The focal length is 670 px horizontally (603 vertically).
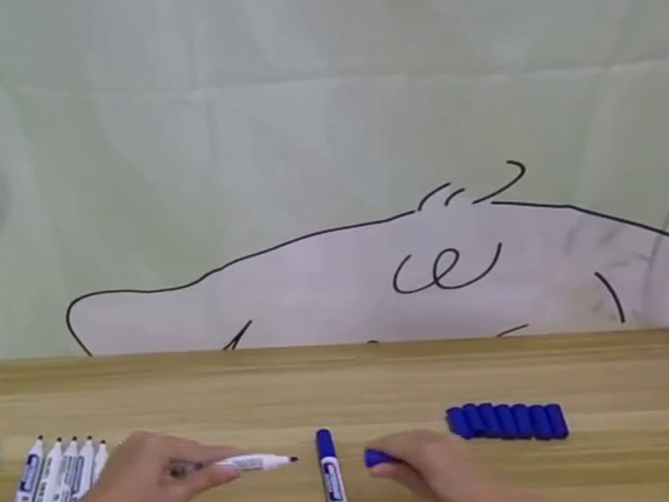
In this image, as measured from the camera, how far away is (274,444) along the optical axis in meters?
0.625

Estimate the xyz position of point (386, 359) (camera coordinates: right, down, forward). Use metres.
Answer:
(0.056, 0.134, 0.763)

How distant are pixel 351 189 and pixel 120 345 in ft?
1.035

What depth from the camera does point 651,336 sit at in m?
0.825

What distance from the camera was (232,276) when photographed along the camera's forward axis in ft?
2.273

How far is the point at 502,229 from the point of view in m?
0.738

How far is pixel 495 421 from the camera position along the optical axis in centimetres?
67.9

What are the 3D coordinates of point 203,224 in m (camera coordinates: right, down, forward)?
(-0.125, -0.030, 0.643)

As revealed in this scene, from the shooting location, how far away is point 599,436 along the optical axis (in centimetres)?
68.7

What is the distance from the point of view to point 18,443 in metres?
0.590

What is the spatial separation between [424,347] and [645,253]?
9.54 inches

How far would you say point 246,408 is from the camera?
66.6 centimetres

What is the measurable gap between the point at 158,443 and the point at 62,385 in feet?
0.830

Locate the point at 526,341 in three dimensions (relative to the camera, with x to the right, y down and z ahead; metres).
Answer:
(0.211, 0.115, 0.806)

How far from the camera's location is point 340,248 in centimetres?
70.4

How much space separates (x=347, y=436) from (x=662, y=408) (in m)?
0.316

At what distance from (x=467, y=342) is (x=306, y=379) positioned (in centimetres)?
19.7
